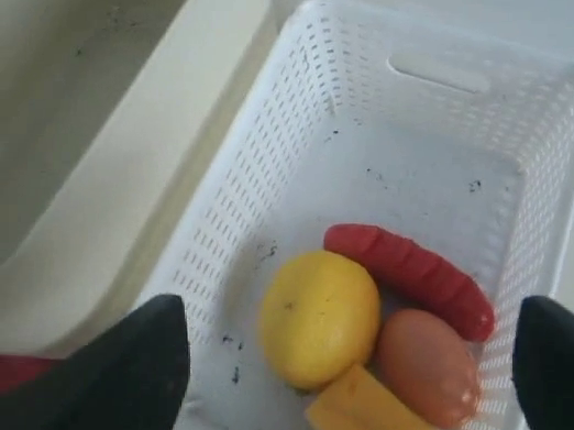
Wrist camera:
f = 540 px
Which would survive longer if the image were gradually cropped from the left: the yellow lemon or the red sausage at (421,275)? The red sausage.
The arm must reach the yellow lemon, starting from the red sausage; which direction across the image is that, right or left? Left.
